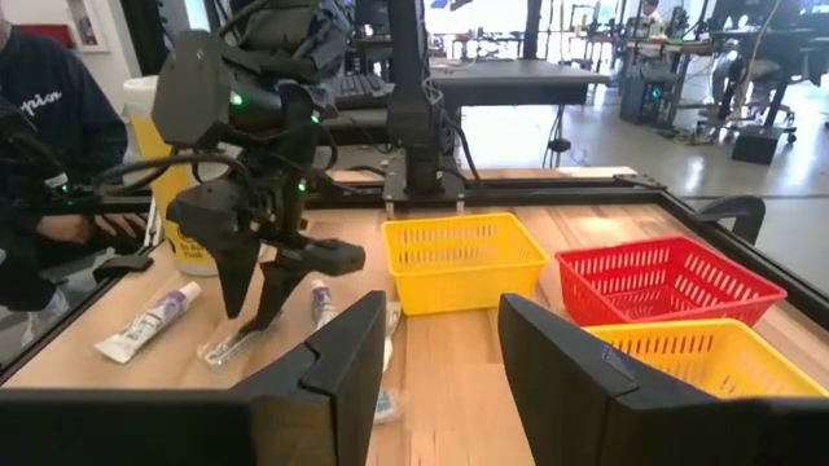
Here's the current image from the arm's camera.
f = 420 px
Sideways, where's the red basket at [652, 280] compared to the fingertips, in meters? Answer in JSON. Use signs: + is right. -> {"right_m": 0.239}
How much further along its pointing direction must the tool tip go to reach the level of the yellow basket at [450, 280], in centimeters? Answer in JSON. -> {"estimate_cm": 26.2}
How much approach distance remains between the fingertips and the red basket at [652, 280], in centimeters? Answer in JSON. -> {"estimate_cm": 29.4}
